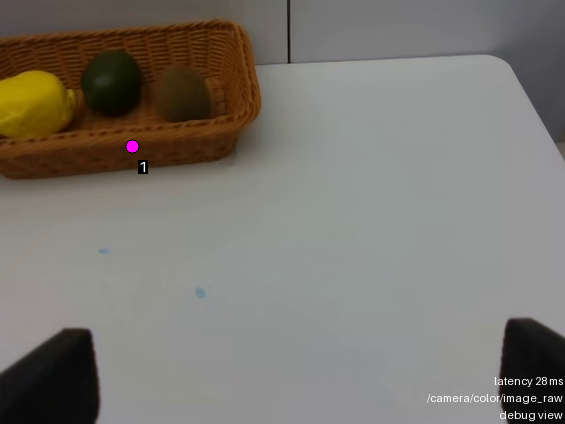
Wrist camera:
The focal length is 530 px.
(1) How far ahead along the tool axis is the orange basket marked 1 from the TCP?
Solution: 15.5 inches
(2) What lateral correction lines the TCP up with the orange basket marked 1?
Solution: left 5.7 inches
